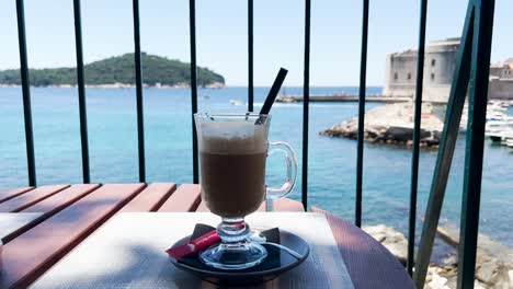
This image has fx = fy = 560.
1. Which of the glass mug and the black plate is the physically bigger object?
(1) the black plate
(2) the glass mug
2
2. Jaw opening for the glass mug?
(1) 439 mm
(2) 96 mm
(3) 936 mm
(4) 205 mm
2
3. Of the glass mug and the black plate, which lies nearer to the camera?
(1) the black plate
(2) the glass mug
1
